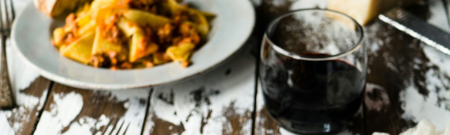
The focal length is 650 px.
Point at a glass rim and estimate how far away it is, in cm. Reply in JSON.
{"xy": [312, 57], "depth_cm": 46.0}
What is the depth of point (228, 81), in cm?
59.3
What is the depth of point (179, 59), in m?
0.58
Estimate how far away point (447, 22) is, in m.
0.66
